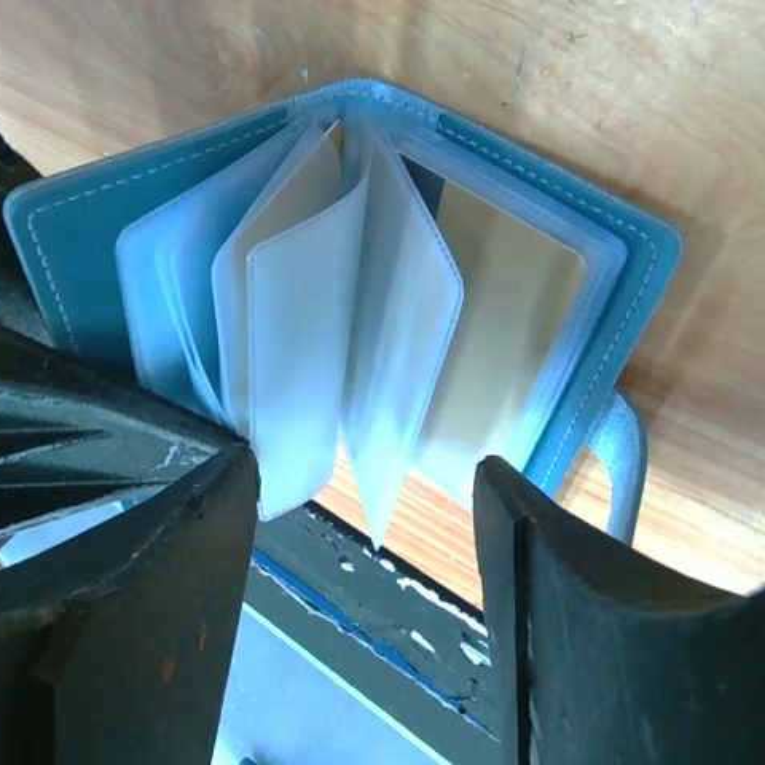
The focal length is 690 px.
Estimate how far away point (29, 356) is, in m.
0.131
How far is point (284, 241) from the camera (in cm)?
12.6
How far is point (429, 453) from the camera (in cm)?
19.3
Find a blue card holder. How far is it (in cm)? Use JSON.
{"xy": [258, 270], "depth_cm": 12.4}
